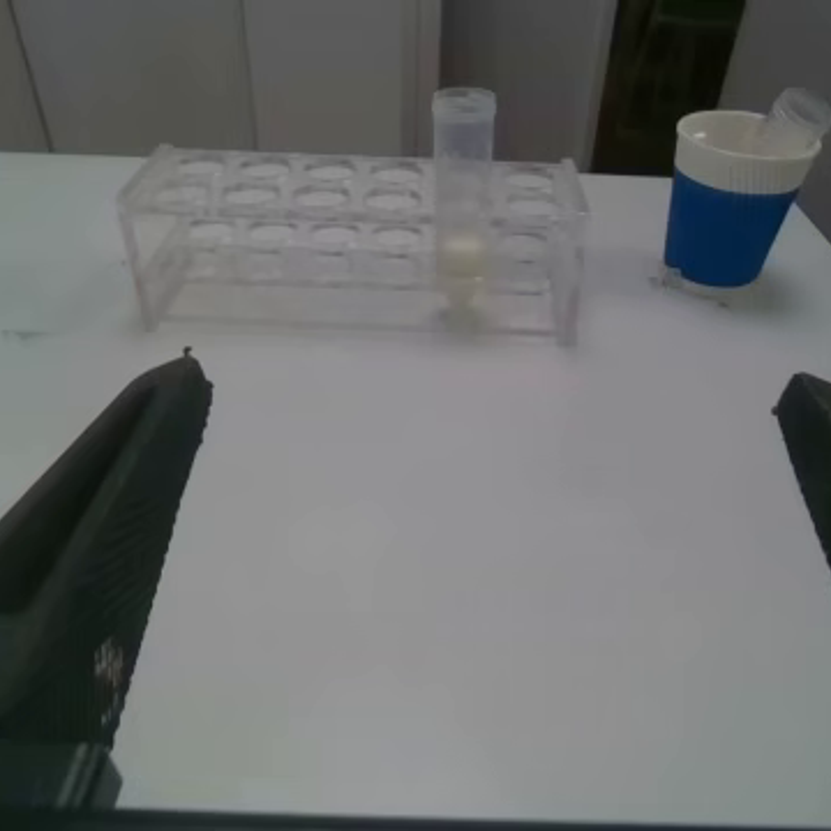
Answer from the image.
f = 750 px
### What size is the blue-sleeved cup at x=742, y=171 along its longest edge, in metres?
0.102 metres or so.

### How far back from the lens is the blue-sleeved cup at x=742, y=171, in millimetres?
Around 400 millimetres.

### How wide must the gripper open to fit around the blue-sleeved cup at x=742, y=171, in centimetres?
Looks like 6.3 centimetres.

